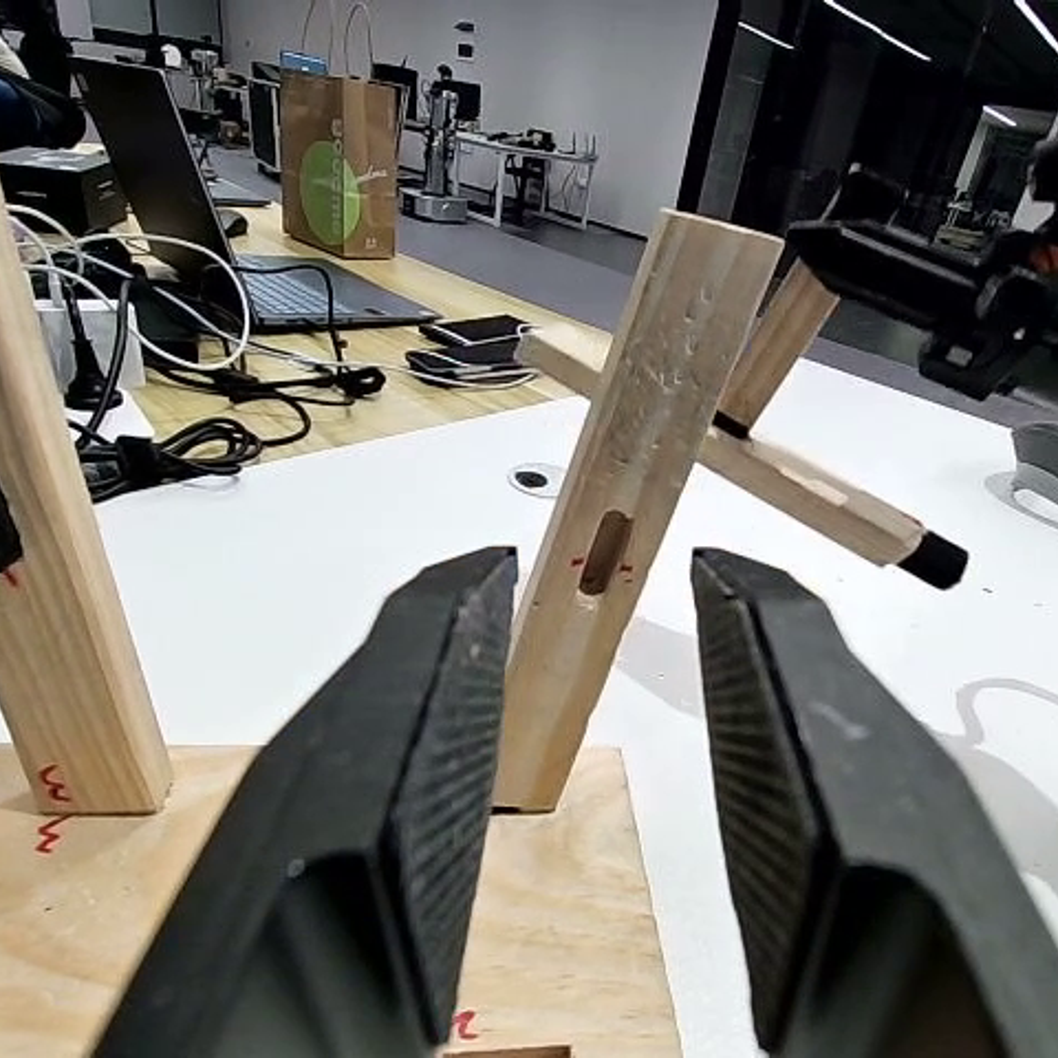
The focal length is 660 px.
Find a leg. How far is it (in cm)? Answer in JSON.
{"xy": [706, 270], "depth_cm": 19.5}
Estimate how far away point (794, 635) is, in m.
0.07
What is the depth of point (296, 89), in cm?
109.9
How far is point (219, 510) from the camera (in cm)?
43.3
